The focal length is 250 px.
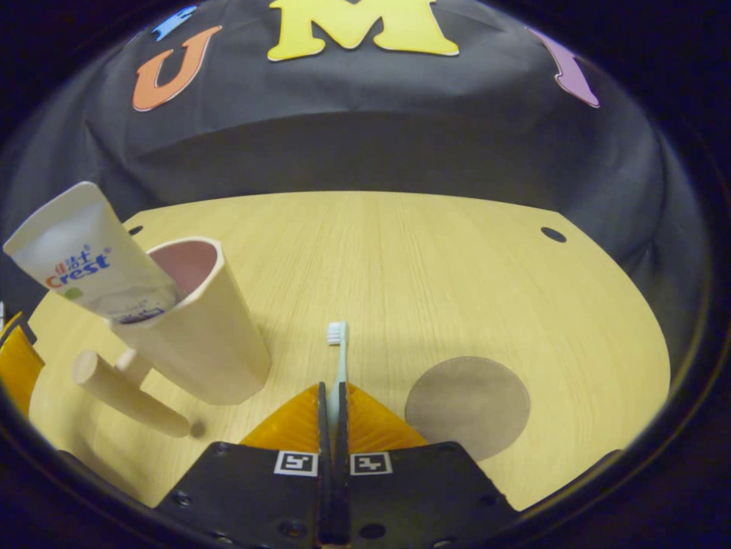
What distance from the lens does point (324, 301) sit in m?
0.211

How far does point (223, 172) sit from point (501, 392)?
1.842ft

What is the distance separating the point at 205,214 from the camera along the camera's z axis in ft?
1.248

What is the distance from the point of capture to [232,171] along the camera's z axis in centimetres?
39.5

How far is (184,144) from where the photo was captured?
33.0 cm

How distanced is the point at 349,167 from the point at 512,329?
383 millimetres

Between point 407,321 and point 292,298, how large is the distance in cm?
10.3

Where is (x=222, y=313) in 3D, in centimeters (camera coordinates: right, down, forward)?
(-6.3, 2.0, 9.5)

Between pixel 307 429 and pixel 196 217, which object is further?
pixel 196 217

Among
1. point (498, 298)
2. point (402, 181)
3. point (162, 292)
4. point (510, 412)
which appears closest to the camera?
point (162, 292)

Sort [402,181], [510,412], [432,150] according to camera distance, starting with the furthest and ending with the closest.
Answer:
[402,181]
[432,150]
[510,412]

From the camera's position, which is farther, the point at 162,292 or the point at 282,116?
the point at 282,116

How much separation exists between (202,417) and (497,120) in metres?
0.565

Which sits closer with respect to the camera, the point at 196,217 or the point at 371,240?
the point at 371,240

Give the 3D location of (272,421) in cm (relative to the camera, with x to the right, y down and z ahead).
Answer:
(-4.0, 7.6, 8.7)

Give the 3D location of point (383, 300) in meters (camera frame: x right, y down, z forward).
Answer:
(0.016, 0.026, 0.213)

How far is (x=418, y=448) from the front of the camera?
6.4cm

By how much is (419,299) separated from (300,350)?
0.370 ft

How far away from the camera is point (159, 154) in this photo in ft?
1.092

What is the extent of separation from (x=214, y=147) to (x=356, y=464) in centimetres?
53.9

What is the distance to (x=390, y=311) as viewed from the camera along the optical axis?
20.1cm

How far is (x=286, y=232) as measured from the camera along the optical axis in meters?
0.317

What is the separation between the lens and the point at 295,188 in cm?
43.7
